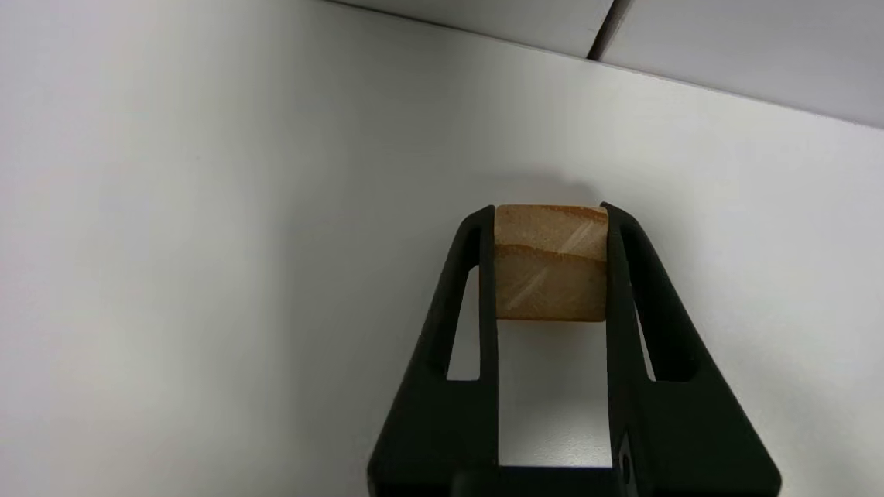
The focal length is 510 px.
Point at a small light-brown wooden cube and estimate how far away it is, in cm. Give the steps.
Location: (550, 265)
Edges: (550, 320), (551, 206)
Span in pixels = √((551 − 550)² + (320 − 206)²) = 114 px
Actual span ≈ 2.8 cm
Distance = focal length × actual span ÷ span in pixels = 510 × 2.8 ÷ 114 = 12.5 cm
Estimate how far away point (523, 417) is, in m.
0.146
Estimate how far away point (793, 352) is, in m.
0.153
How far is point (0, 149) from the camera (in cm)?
14.7
